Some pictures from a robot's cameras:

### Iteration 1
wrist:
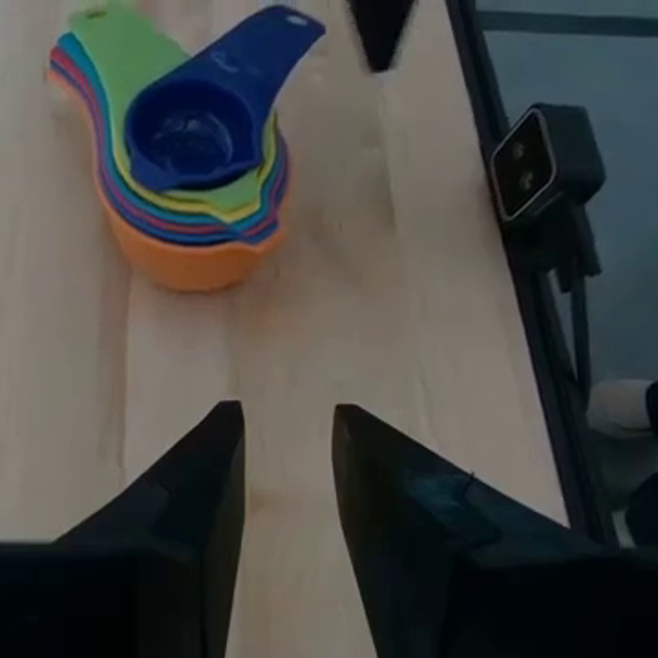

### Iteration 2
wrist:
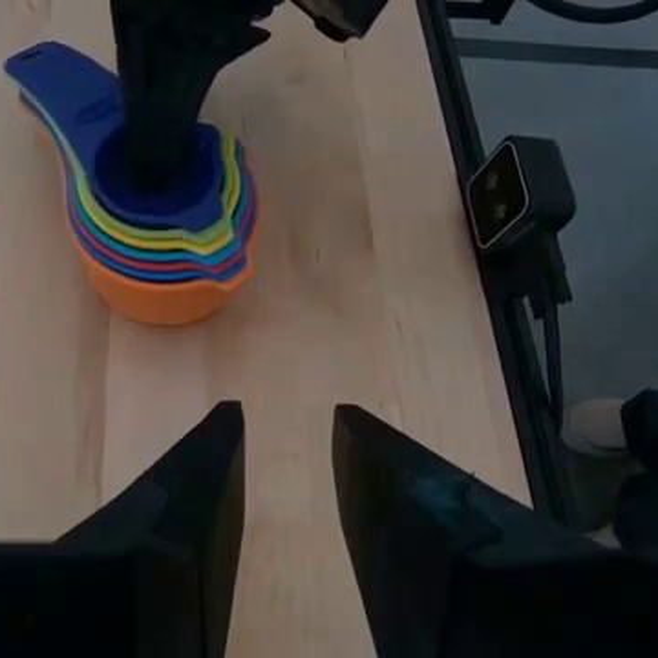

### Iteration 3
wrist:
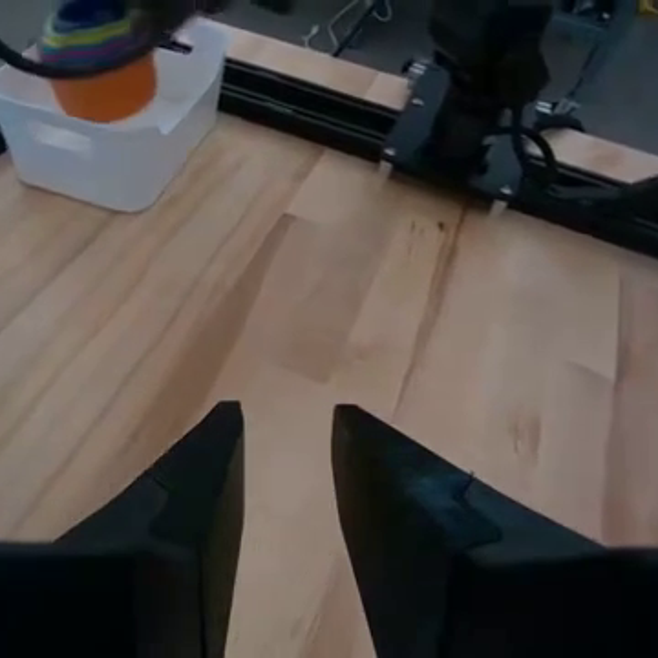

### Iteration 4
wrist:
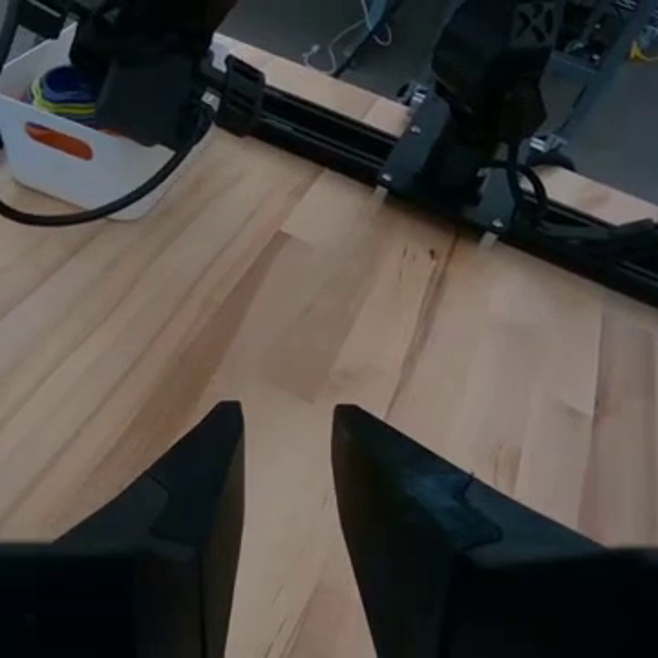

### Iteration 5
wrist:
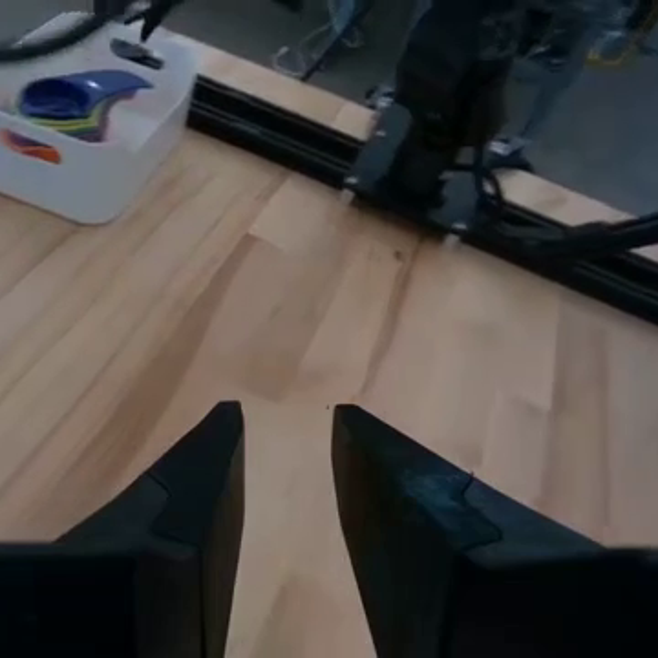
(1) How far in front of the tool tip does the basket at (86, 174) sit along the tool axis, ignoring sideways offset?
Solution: 36.0 centimeters
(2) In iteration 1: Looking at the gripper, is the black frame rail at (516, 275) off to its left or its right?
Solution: Right
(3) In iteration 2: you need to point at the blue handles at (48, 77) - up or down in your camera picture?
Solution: Up
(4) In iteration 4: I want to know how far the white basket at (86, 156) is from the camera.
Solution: 44.2 centimeters
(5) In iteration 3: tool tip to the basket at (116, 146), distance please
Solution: 37.3 centimeters
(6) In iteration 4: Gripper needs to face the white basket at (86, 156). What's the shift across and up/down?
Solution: Left by 13.0 centimeters and up by 3.1 centimeters
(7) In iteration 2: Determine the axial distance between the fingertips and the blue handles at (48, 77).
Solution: 18.6 centimeters
